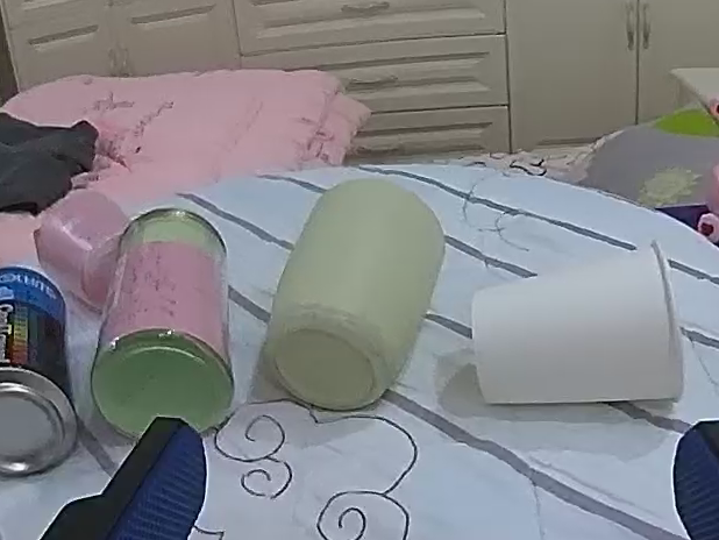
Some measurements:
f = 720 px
Judging from the image, the cup at (595, 329) is about 3.4 inches long.
The real width of the cup at (595, 329) is roughly 2.2 inches.
